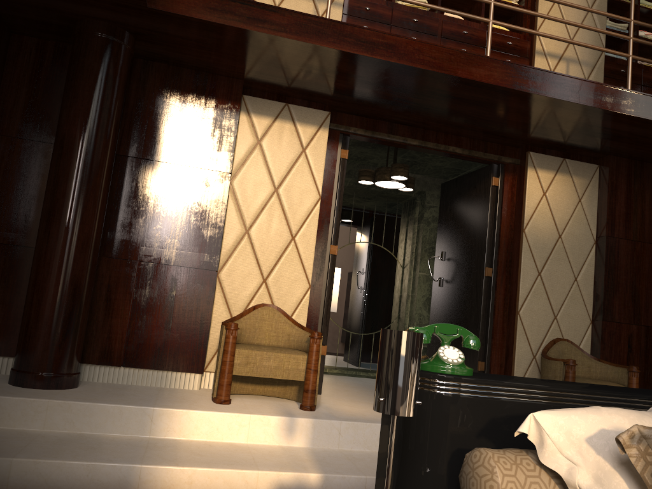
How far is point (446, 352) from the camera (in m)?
1.486
